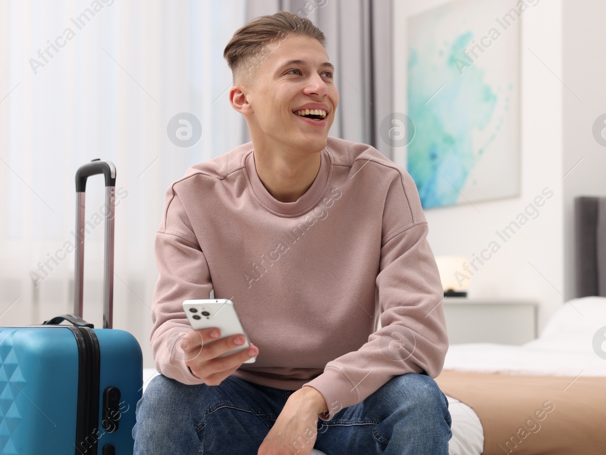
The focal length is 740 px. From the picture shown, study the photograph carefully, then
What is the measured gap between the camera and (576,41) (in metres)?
3.27

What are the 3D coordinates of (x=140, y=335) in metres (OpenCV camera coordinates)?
(-0.75, 0.50, 3.39)

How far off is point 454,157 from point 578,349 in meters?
1.38

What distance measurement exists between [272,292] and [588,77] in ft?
8.07

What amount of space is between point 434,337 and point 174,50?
2.66 metres

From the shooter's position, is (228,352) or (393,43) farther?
(393,43)

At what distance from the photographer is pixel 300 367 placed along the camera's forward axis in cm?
133

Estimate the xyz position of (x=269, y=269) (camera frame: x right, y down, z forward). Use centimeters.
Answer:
(-6, 8, 136)

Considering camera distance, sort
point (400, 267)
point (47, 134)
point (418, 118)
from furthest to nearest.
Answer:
point (418, 118)
point (47, 134)
point (400, 267)

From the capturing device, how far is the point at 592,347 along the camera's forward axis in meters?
2.58

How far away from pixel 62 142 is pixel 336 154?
82.0 inches

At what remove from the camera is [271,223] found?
1.38 m

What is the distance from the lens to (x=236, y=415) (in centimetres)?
123

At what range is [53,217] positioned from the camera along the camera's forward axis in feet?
10.3

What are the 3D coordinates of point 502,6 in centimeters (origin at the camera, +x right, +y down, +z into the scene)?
(94, -104, 350)

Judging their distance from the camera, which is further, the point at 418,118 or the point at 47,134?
the point at 418,118

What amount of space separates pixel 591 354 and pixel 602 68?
1513 millimetres

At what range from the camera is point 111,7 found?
11.1 ft

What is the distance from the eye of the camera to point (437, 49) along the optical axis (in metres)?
3.84

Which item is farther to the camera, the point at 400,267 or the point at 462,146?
the point at 462,146

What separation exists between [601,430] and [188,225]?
98cm

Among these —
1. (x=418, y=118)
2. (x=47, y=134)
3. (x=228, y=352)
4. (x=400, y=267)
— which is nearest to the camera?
(x=228, y=352)

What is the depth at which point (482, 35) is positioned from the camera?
3.59 meters
